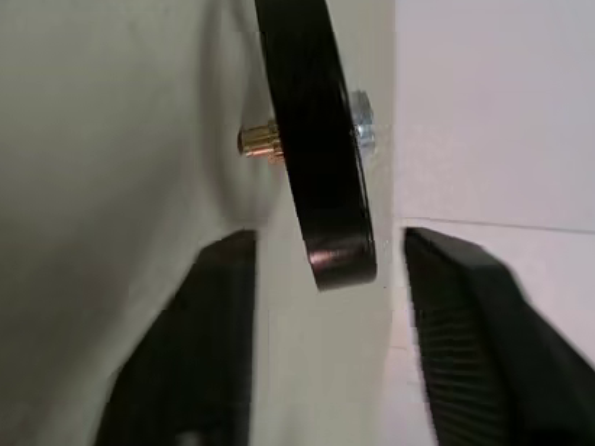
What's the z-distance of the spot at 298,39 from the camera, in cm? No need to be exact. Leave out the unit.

12

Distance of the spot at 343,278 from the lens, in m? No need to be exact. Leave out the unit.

0.14

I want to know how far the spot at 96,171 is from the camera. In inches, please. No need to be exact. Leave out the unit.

3

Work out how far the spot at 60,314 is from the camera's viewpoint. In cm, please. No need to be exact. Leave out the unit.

8

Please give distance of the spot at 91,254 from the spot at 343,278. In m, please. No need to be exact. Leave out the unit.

0.07

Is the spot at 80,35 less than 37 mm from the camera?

No.

